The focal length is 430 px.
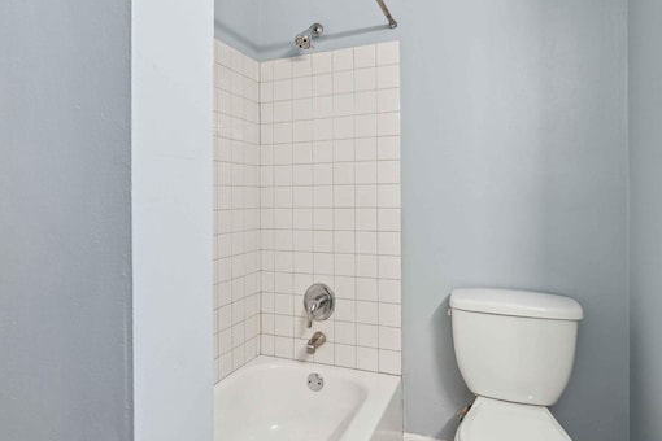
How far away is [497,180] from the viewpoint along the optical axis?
1827mm

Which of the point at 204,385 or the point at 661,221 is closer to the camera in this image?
the point at 204,385

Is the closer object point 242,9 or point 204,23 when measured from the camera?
point 204,23

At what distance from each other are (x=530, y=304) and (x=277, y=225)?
117cm

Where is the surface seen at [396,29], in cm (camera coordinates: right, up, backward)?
(30, 87, -195)

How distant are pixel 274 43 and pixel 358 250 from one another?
1.13 meters

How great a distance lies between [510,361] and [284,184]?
4.07 ft

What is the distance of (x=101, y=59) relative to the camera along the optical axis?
0.43 m

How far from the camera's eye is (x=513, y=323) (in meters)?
1.64

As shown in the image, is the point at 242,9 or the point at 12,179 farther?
the point at 242,9

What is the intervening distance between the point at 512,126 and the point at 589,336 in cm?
88

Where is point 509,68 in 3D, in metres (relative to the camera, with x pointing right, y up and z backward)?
(0.73, 0.63, -1.80)

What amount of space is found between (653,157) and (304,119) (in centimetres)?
137

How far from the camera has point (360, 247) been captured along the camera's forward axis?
2.02 metres

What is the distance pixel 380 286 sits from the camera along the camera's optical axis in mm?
1999

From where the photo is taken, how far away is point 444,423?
1937 millimetres

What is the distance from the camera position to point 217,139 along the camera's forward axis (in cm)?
186

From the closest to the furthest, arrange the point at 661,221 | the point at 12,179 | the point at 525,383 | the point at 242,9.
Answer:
the point at 12,179, the point at 661,221, the point at 525,383, the point at 242,9

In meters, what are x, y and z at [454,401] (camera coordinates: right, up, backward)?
(0.53, -0.78, -1.91)

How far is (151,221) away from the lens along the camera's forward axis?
0.44 m

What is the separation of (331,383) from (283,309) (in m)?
0.42

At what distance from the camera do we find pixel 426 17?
1.91 m

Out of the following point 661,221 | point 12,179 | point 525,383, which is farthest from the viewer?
point 525,383
